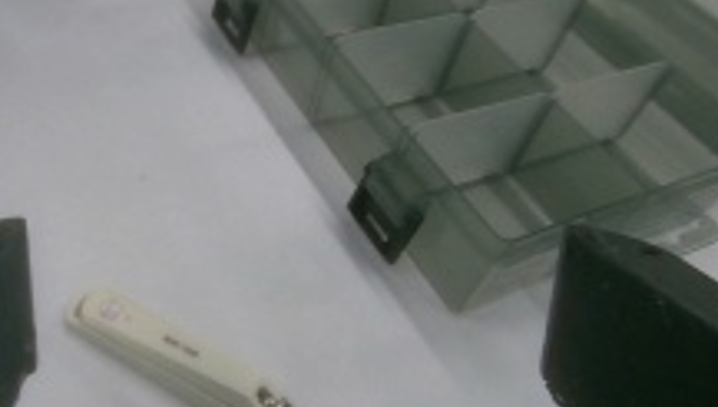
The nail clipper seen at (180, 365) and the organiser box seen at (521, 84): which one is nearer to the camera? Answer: Going with the nail clipper.
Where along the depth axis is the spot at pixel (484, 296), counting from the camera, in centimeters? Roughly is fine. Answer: The spot at pixel (484, 296) sits about 24 centimeters away.
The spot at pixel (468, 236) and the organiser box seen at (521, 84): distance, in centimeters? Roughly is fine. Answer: Approximately 8 centimeters.
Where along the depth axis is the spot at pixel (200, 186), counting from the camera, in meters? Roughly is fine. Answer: Somewhere near 0.25 meters.
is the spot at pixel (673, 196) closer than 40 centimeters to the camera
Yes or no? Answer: yes
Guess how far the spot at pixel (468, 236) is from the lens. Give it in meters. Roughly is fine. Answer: Approximately 0.22 meters.
